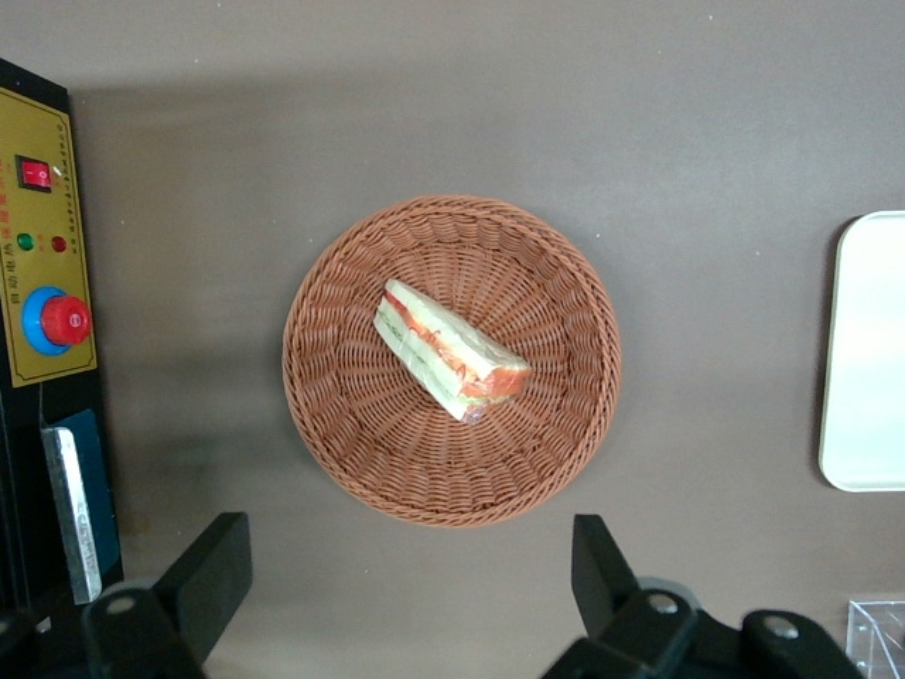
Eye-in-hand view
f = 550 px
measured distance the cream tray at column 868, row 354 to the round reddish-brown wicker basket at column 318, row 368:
51.5 cm.
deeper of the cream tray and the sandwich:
The cream tray.
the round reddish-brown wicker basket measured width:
29.4 cm.
